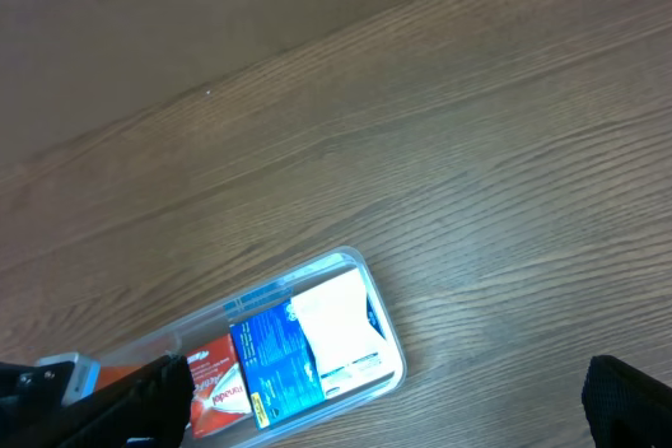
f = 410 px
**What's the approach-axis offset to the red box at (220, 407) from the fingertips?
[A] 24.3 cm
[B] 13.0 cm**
A

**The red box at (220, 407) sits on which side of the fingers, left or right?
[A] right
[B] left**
B

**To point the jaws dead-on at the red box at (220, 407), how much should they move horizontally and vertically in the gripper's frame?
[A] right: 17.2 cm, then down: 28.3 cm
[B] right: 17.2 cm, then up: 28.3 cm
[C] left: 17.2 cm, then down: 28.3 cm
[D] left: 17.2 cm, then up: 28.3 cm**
C

